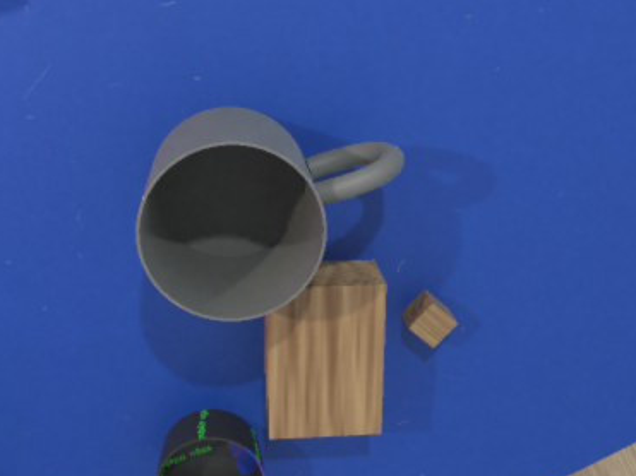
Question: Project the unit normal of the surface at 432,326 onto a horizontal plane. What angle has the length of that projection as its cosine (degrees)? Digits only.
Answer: 90

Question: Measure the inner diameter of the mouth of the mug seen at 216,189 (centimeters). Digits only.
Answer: 7.1

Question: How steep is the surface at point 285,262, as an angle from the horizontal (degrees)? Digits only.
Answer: 90

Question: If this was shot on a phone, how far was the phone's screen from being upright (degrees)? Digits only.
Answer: 69

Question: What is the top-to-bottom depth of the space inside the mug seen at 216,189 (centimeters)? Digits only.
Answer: 6.7

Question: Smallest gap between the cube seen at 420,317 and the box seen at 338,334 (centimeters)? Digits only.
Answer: 1.4

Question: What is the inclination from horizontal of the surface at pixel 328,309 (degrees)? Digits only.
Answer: 0

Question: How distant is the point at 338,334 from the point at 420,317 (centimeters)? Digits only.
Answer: 4.4

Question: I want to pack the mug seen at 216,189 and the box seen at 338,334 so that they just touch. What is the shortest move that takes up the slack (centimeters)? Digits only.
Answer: 0.6

